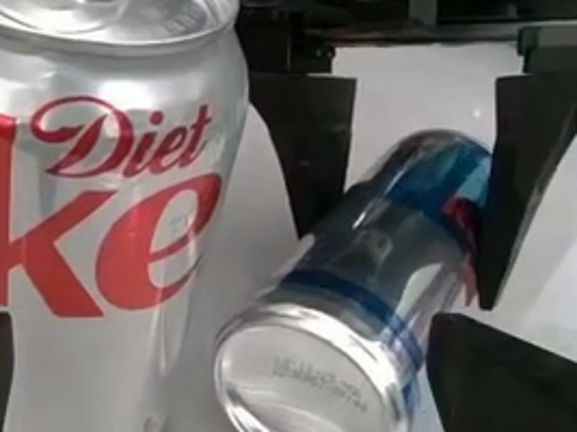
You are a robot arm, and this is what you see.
> Assess if the point at (65, 22) is at a larger distance from the camera than the point at (338, 247). Return JSON.
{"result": false}
> Looking at this photo, is the point at (424, 52) farther from the camera than the point at (575, 48)? Return JSON.
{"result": true}
> How far off is the point at (338, 247) from the point at (372, 400)? (Unit: millimeters) Return JSON.
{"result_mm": 42}
> Roughly how far is the point at (575, 48) from the point at (476, 277) in the actual scene? (Unit: millimeters) Return JSON.
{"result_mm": 70}
> Distance of the point at (372, 400) from the lens? (Unit: millimeters) Return JSON.
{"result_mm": 166}
> What's the distance to the point at (476, 277) from the camera position? (Unit: millimeters) Return JSON.
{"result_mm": 227}
